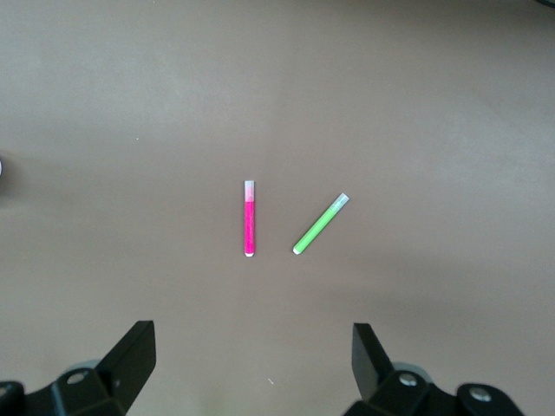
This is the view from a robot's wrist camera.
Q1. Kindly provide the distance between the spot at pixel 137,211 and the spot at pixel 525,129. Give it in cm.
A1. 67.3cm

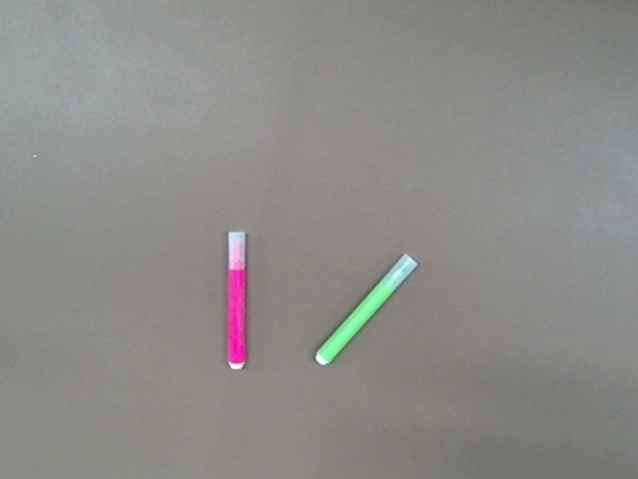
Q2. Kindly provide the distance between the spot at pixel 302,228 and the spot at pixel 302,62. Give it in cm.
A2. 15.2cm

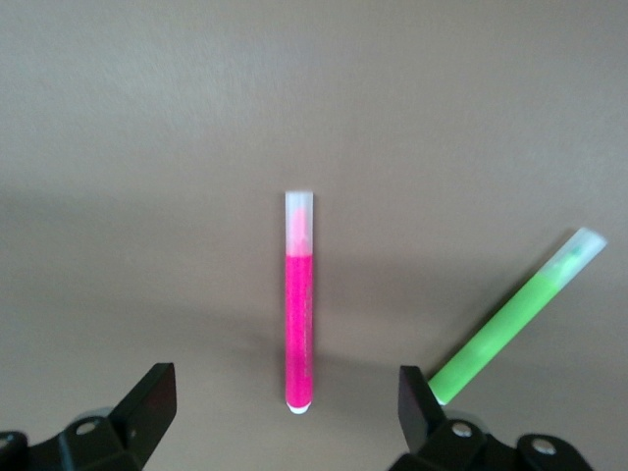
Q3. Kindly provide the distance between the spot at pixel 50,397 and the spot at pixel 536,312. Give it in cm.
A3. 30.3cm

